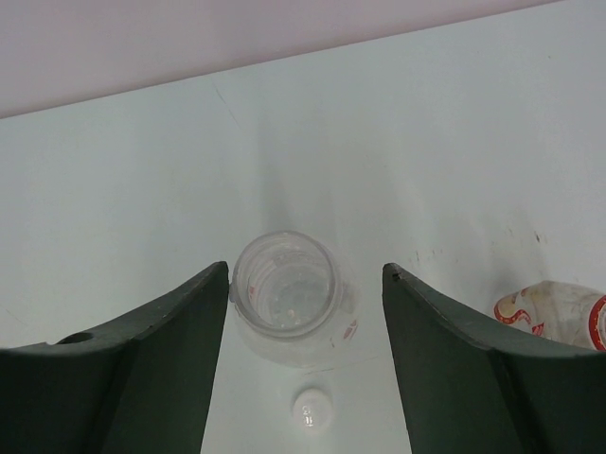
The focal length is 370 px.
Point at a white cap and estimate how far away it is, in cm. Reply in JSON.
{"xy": [311, 410], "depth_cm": 29.3}
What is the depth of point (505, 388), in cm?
5.7
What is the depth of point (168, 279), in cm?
33.0
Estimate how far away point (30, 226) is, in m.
0.354
